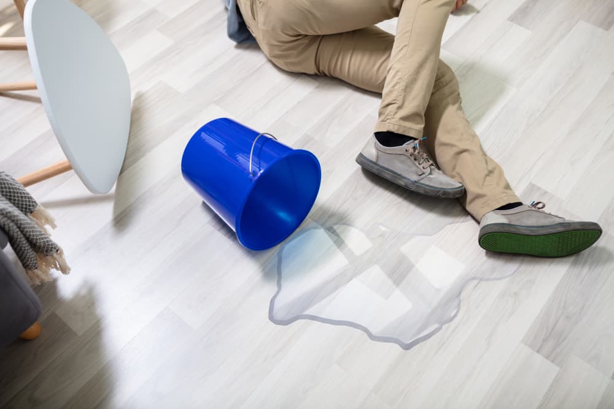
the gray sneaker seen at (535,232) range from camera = 1.9 m.
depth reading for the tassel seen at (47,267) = 1.8 m.
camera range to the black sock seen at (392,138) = 2.0 m.
